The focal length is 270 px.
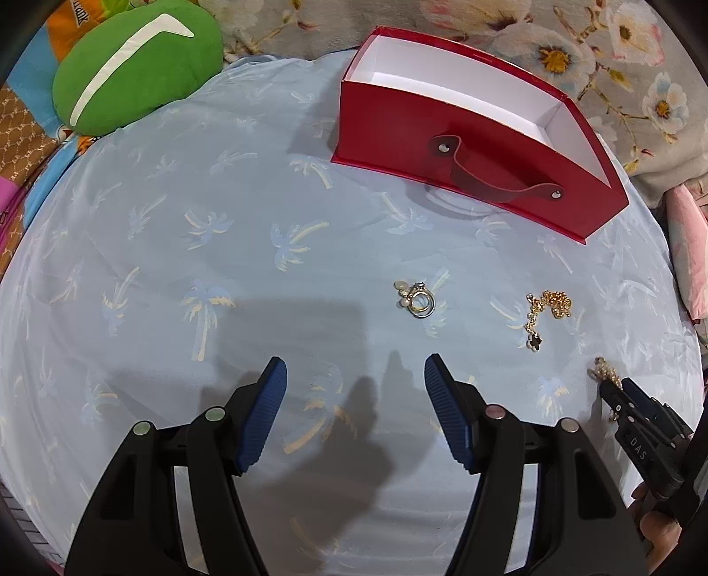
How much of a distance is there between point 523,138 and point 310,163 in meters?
0.20

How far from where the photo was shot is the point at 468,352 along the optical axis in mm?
173

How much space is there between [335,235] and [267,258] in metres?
0.05

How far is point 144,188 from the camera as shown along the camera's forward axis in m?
0.21

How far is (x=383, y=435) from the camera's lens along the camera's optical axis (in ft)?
0.47

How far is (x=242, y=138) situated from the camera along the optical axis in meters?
0.26

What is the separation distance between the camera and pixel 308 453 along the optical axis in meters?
0.13

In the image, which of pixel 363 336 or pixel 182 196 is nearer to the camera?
pixel 363 336

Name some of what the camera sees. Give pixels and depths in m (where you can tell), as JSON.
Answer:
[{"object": "open red box", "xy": [487, 155], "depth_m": 0.203}, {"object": "green cushion", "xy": [133, 67]}]

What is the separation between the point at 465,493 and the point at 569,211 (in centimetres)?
29.0

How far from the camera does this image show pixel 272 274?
184 mm

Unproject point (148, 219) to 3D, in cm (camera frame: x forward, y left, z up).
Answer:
(19.6, 19.3, 6.4)

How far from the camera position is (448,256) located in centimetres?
21.0

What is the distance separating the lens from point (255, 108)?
0.29 m

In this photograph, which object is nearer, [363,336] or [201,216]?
[363,336]

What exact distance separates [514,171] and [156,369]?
333 millimetres

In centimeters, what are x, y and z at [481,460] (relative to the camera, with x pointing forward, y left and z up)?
(6.0, -3.6, -4.9)

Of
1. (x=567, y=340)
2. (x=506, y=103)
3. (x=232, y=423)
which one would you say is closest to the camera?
(x=232, y=423)
